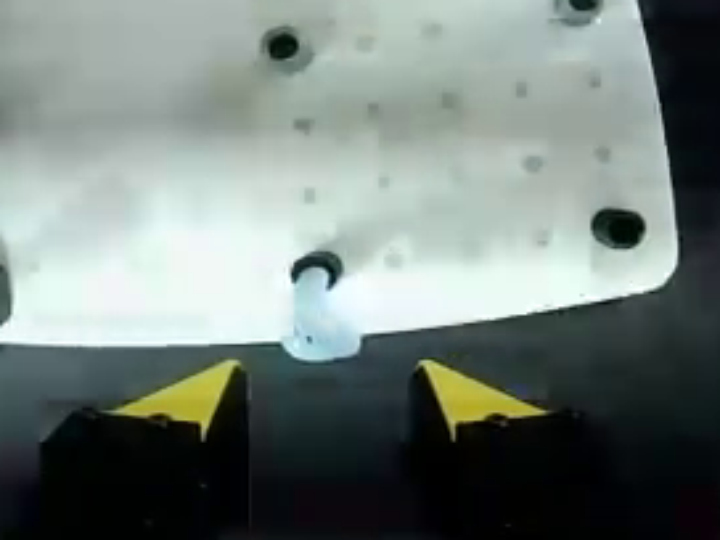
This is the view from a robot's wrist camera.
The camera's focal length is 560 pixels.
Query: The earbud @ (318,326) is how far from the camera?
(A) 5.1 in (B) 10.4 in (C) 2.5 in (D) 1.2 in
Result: A
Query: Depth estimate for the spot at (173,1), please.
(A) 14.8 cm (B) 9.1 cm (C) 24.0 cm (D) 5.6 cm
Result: A
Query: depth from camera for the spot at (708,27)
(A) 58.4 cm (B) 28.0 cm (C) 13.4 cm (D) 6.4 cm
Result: C
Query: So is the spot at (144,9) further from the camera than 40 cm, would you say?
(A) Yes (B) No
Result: B
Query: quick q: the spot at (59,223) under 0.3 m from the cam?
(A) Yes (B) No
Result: A
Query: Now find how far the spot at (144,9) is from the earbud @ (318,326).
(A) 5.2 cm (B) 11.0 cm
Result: B
